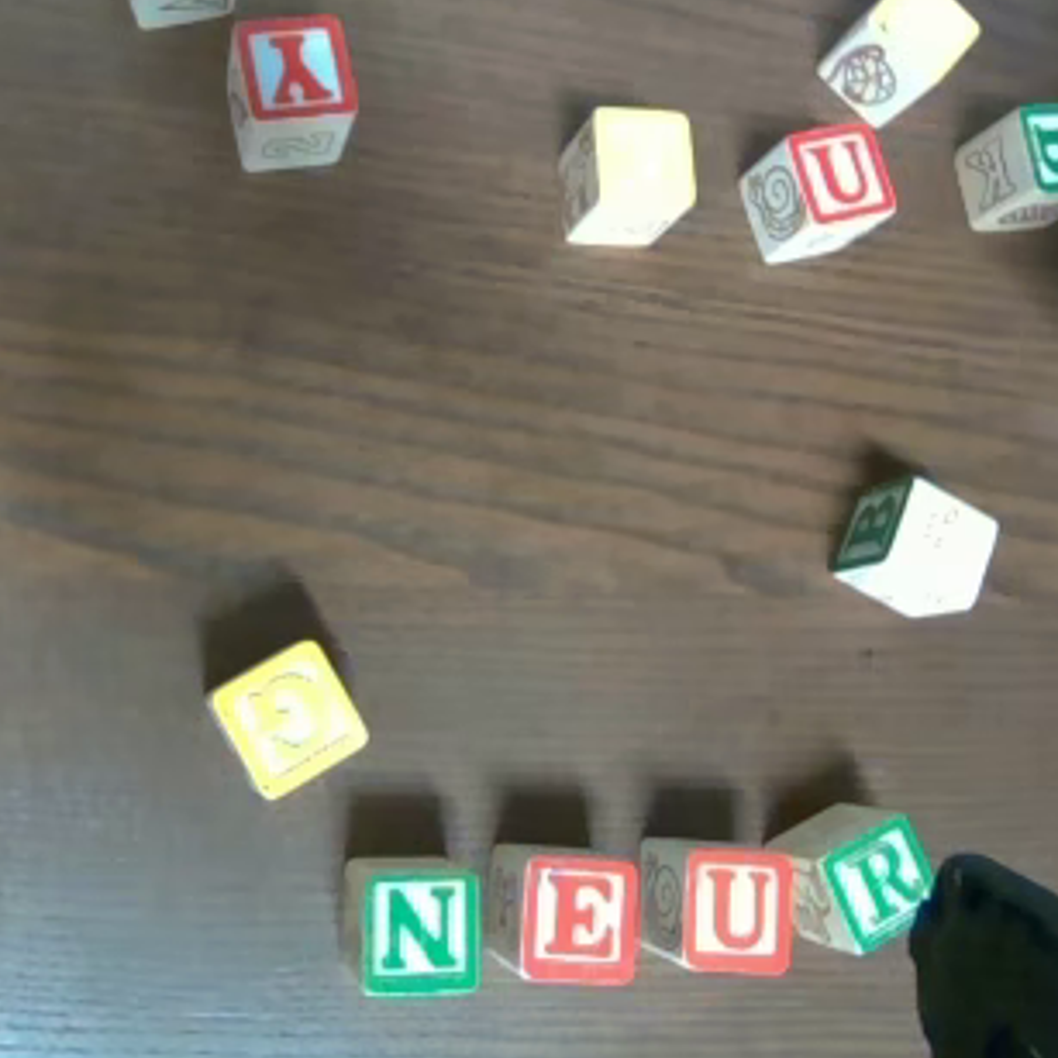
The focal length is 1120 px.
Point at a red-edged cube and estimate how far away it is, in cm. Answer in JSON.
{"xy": [560, 925], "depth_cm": 28.3}
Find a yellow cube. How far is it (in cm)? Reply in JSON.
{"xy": [628, 156], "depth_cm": 32.1}
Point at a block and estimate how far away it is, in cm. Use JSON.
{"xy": [284, 711], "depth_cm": 27.9}
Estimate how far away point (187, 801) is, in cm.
30.0
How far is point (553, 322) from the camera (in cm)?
34.2
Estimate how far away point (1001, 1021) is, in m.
0.079
